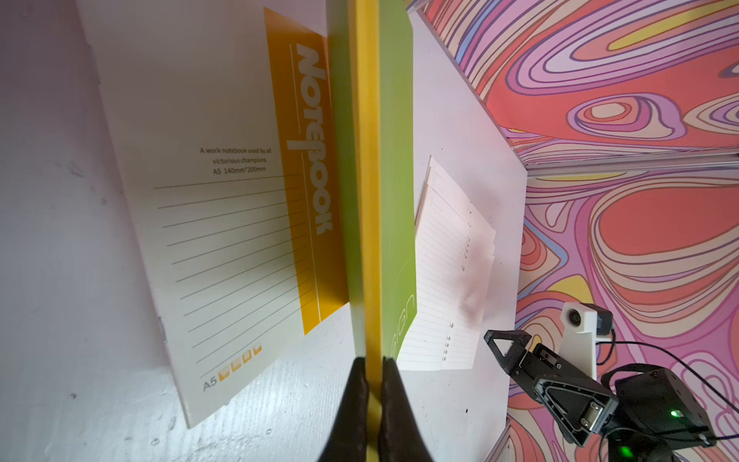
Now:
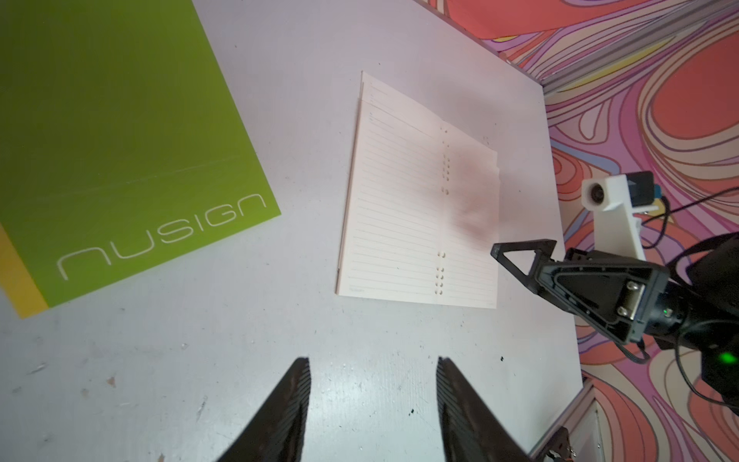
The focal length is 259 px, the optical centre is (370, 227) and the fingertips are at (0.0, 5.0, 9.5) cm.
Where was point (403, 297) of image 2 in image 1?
[422, 366]
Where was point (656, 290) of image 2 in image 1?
[608, 412]
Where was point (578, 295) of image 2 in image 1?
[557, 402]
